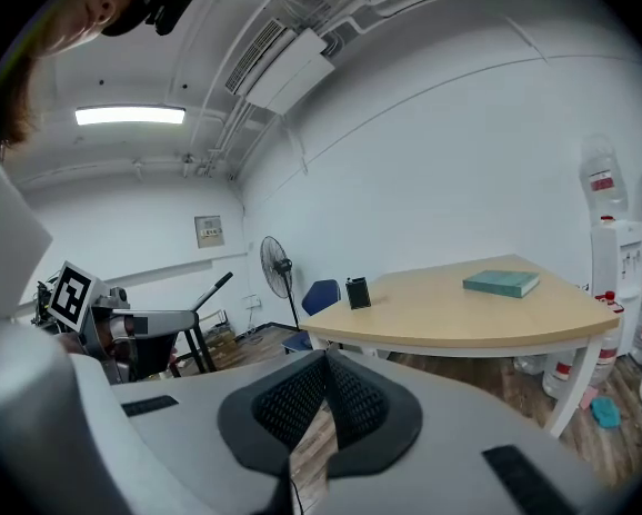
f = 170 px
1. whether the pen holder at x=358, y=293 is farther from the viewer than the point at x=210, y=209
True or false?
false
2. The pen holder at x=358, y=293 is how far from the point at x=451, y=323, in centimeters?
38
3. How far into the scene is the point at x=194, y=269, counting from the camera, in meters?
2.32
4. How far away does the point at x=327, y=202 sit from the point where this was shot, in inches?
67
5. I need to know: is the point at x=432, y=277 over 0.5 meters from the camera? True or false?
true
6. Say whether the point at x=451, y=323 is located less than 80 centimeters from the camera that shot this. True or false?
true
